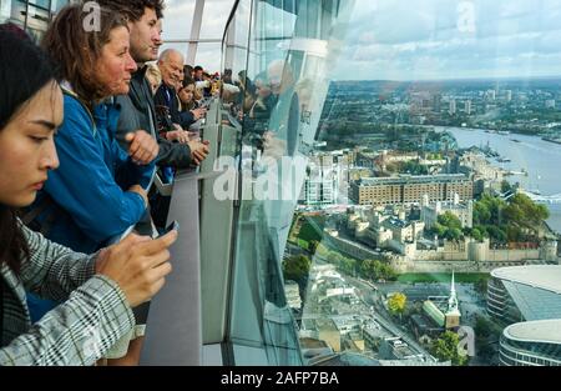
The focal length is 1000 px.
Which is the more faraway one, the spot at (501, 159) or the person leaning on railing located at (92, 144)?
The person leaning on railing located at (92, 144) is farther.

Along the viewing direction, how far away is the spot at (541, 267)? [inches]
Around 89.9 in.

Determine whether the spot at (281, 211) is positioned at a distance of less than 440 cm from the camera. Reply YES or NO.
YES.

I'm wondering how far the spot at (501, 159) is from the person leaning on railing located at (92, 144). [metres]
Somewhere around 1.190 m.

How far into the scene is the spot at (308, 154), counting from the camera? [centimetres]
The camera is 306.9 cm from the spot at (308, 154).

